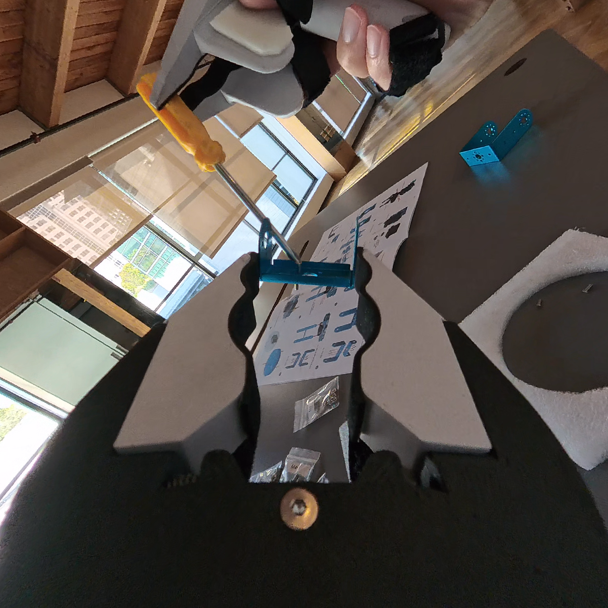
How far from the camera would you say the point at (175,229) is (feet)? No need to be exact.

Somewhere near 13 ft.

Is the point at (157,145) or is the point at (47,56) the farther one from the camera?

I think the point at (157,145).

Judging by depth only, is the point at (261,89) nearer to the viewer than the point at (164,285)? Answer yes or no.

Yes.

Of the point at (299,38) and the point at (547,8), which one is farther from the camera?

The farther one is the point at (547,8).

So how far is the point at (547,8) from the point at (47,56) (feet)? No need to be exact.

Around 18 ft, point to point.

